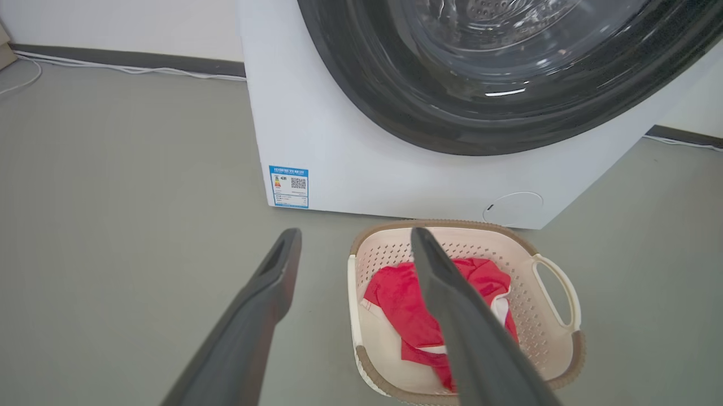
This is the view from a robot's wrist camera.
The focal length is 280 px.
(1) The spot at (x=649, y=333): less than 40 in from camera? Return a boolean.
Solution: True
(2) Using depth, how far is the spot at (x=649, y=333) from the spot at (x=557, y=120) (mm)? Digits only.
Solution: 490
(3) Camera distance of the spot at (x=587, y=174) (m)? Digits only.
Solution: 0.478
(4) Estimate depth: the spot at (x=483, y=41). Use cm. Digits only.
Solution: 34.4
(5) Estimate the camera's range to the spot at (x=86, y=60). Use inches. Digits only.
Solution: 33.1
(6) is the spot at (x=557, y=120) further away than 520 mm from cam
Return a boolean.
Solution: False
